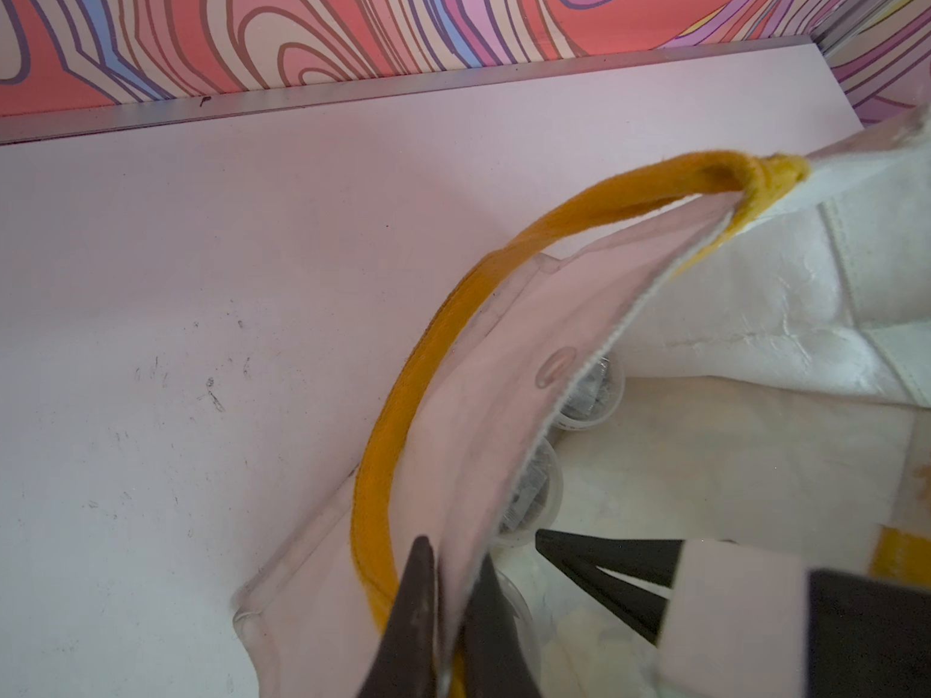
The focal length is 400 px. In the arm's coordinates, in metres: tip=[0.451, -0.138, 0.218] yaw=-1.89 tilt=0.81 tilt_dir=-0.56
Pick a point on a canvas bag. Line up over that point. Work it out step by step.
Canvas bag: pixel (830, 304)
Where the gripper would land: (368, 505)
Error right in the image ~ 0.187 m
Error up in the image ~ 0.085 m
Image right, in the arm's axes = (cos(yaw), sin(yaw)) = (cos(-1.89), sin(-1.89)) = (-0.314, -0.949)
Image up, in the arm's axes = (-sin(yaw), cos(yaw)) = (0.949, -0.314)
Move = error right * image right + error up * image up = 0.187 * (-0.314, -0.949) + 0.085 * (0.949, -0.314) = (0.022, -0.204) m
New position = tip + move = (0.451, -0.138) + (0.022, -0.204) = (0.473, -0.342) m
Distance to move = sqrt(0.022**2 + (-0.204)**2) = 0.205 m
Lined up before moving (within 0.02 m)? 0.205 >= 0.02, so no
